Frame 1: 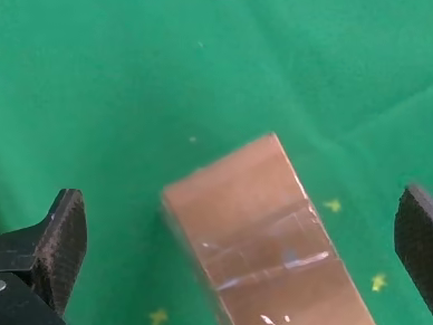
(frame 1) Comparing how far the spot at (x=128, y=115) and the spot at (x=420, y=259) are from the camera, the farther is the spot at (x=128, y=115).
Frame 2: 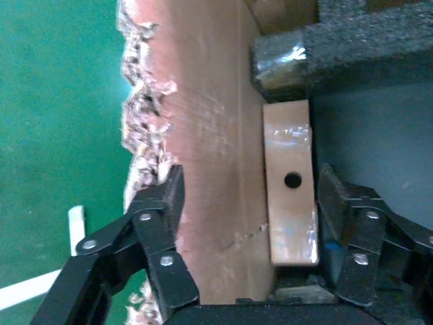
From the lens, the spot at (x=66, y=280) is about 8.7 cm away.
